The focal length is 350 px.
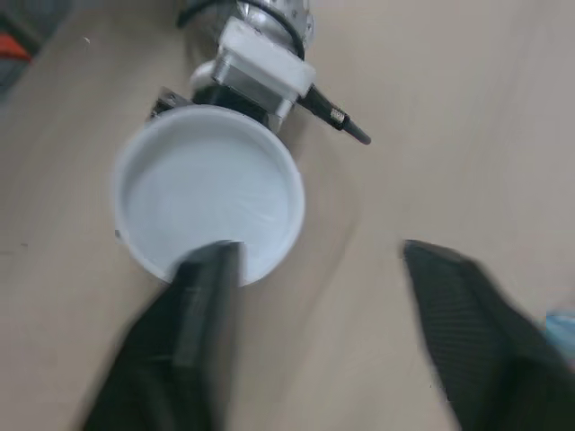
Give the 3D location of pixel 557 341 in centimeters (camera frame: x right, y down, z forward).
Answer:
(29.8, 13.6, 38.1)

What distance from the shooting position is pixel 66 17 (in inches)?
9.11

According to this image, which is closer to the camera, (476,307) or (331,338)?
(476,307)

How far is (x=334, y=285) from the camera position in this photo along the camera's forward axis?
0.958 feet

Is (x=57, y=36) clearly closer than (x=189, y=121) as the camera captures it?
No

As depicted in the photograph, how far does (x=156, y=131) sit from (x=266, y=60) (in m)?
0.078

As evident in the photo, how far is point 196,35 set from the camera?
260 millimetres

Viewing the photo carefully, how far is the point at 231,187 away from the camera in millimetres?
131

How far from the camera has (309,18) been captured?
0.792 feet

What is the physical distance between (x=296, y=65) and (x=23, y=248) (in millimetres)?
193

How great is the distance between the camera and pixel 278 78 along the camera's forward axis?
0.567 ft

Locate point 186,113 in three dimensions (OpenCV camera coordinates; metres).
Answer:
(-0.034, -0.036, 0.121)

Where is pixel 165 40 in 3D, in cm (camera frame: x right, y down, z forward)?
(-8.6, -12.8, 25.2)

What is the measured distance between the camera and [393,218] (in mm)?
318

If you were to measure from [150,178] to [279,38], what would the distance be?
5.77 inches

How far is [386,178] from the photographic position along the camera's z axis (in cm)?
31.9

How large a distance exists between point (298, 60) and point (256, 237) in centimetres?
9.8

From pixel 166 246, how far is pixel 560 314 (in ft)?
1.518

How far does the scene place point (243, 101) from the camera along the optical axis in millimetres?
190

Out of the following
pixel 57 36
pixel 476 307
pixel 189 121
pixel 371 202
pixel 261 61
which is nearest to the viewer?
pixel 476 307

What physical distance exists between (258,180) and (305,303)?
171 millimetres

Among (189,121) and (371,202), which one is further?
(371,202)

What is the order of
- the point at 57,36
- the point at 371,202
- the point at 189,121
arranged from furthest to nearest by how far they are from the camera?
the point at 371,202 → the point at 57,36 → the point at 189,121
